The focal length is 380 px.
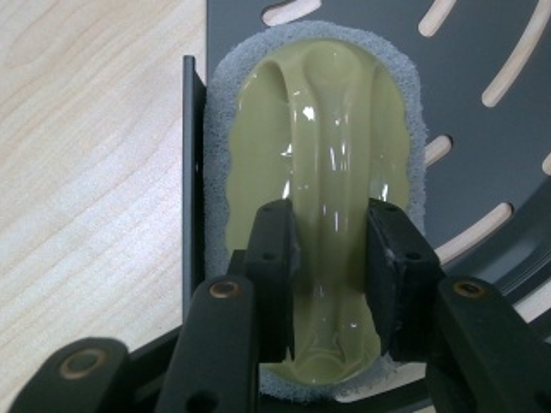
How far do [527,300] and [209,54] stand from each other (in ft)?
0.571

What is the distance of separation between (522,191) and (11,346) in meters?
0.227

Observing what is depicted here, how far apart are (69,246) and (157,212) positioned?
0.039 metres

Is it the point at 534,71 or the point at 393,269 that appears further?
the point at 534,71

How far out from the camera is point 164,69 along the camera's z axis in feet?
0.502

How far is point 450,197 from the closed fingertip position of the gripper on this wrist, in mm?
77

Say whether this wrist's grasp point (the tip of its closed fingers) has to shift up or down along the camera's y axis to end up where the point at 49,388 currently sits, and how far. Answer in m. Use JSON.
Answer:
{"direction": "down", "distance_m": 0.018}

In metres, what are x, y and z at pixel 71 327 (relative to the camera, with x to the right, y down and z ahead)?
(-0.085, 0.051, 0.159)

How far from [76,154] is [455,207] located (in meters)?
0.160

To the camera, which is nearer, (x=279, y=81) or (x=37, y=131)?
(x=279, y=81)

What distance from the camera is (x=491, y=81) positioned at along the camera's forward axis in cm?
15.6

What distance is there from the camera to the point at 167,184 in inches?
6.15

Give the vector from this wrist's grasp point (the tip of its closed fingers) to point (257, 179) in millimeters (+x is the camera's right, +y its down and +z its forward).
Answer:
(-20, -16, 1)

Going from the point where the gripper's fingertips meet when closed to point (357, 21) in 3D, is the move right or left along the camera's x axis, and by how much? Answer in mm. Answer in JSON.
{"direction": "right", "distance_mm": 20}

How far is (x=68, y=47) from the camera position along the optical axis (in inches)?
5.97

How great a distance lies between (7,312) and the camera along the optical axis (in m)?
0.158

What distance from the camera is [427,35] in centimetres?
15.4

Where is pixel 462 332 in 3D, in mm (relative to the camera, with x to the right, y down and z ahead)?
(30, 21, 59)

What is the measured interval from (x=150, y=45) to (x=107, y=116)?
0.033 metres

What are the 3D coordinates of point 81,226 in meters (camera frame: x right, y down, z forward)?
(-0.079, 0.008, 0.157)

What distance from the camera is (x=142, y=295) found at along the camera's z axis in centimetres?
15.9

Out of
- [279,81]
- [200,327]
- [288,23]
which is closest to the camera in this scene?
[200,327]

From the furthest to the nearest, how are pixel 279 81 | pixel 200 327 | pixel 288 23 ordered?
pixel 288 23
pixel 279 81
pixel 200 327

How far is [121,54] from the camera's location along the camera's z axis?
152 mm

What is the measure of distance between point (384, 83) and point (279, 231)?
5.7cm

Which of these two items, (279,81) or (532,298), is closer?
(279,81)

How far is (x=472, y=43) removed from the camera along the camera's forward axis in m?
0.154
